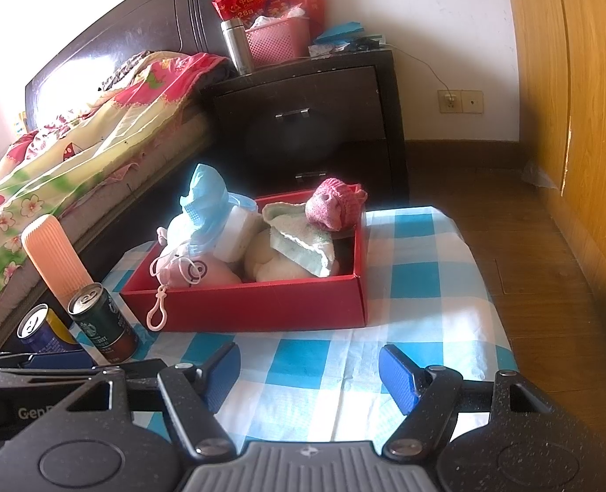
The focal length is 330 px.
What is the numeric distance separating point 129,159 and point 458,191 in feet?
3.118

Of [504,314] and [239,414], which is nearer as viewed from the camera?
[239,414]

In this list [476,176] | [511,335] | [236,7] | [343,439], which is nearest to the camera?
[343,439]

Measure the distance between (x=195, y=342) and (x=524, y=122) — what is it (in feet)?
3.863

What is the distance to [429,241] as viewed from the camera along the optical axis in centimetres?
39.3

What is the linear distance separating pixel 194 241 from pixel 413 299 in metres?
0.234

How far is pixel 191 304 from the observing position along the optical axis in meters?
0.331

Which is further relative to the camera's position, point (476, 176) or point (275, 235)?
point (476, 176)

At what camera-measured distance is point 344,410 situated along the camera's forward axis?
24.7cm

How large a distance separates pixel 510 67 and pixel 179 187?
3.730ft

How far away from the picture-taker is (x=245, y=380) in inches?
11.58

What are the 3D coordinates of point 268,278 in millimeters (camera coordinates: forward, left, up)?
(330, 35, -33)

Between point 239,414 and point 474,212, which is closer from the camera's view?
point 239,414

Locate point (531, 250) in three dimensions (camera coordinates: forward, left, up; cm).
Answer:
(69.2, -58.2, 0.2)

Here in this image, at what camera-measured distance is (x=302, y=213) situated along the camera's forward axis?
1.265 ft

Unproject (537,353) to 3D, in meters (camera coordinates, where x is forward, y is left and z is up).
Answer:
(0.470, -0.437, -0.190)

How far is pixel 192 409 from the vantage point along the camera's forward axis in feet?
0.213

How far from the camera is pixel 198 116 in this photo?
0.871 meters

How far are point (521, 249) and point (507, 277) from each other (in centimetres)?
12.3

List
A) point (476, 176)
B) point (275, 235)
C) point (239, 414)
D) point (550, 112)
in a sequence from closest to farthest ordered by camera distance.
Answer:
point (239, 414)
point (275, 235)
point (550, 112)
point (476, 176)

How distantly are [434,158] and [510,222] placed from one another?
0.430 meters

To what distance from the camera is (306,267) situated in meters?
0.318

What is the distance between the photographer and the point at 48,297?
0.435 metres
